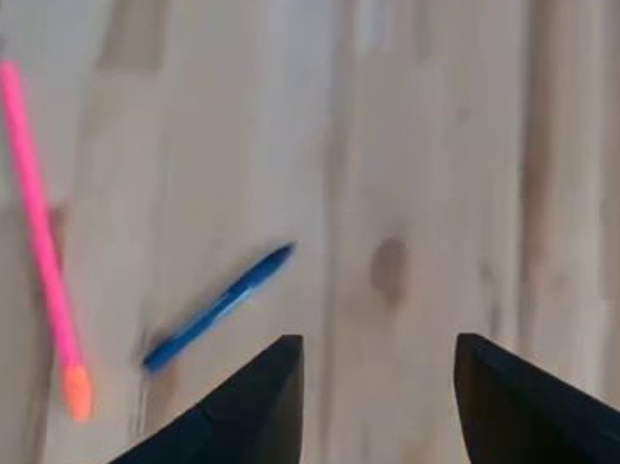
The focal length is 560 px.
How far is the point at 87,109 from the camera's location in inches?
11.08

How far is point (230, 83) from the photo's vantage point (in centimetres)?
28.6

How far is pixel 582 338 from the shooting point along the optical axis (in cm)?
27.4

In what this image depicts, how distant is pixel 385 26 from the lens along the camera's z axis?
0.294 metres

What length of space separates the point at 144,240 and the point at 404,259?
12.8 centimetres

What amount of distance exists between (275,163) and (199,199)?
41 millimetres

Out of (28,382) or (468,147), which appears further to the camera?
(468,147)

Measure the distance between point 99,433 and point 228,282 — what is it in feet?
0.303

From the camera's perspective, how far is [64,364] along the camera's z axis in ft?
0.853

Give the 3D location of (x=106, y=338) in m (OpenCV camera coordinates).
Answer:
(-0.096, 0.051, 0.265)

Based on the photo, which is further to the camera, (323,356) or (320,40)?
(320,40)

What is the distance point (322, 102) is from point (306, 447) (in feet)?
0.559

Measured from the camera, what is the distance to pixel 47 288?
0.264 meters

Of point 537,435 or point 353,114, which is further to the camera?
point 353,114

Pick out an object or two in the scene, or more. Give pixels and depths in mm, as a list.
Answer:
- blue crayon [216, 309]: 266 mm

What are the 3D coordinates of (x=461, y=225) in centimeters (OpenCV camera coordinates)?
(7.7, -0.3, 28.0)

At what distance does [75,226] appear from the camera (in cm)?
27.3

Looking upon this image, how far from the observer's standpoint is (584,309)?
10.86 inches
